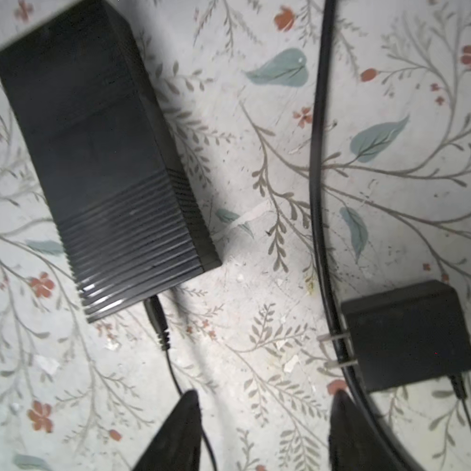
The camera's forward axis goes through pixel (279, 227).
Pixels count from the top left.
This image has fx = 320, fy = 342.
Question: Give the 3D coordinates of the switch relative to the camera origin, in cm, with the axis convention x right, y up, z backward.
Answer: (-8.0, 3.7, -15.6)

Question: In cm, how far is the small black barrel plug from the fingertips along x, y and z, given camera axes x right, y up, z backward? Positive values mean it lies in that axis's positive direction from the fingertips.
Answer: (-5.5, 0.5, -6.8)

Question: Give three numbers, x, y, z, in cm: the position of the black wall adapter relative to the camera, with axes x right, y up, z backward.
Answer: (6.1, -4.4, -13.8)

